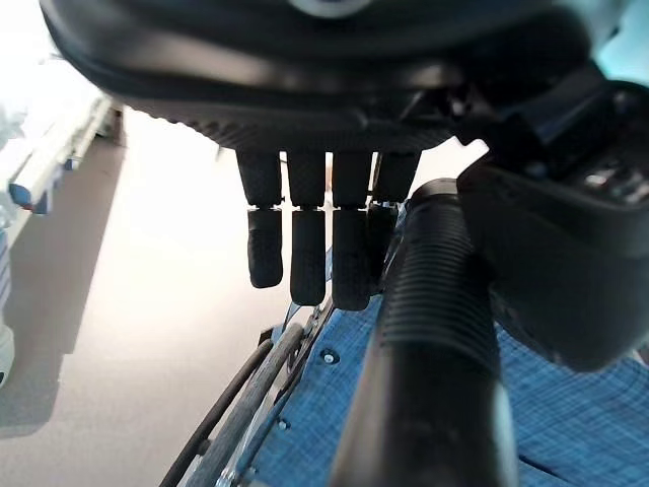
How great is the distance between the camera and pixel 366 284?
0.419 ft

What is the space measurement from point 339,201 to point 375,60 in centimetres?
7.3

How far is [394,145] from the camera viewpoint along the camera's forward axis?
7.5 centimetres

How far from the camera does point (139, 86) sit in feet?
0.180

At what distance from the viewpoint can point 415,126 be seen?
6.3 centimetres

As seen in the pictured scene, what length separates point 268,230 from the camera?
0.431ft

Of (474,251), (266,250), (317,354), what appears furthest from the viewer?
(317,354)

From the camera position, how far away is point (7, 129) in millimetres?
436

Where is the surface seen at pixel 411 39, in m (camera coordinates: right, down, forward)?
(0.011, -0.032, 0.046)

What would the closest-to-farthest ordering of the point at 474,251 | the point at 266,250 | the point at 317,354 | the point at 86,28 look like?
the point at 86,28 < the point at 474,251 < the point at 266,250 < the point at 317,354

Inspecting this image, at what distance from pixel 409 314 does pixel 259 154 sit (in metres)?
0.076

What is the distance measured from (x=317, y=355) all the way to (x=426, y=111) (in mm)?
225

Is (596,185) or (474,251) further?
(474,251)

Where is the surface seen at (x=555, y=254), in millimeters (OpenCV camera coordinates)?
(37, 0, 53)

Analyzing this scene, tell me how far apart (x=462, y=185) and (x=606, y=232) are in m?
0.027

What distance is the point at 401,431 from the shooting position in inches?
1.60

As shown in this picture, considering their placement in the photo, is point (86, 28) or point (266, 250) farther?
point (266, 250)

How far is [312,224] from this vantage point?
0.128m

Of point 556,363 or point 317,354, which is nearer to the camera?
point 556,363

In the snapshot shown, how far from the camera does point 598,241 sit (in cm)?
4.7

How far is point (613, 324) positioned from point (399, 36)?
0.187ft

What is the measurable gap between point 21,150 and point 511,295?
652 mm

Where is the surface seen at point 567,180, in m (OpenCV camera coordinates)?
(0.037, -0.012, 0.050)
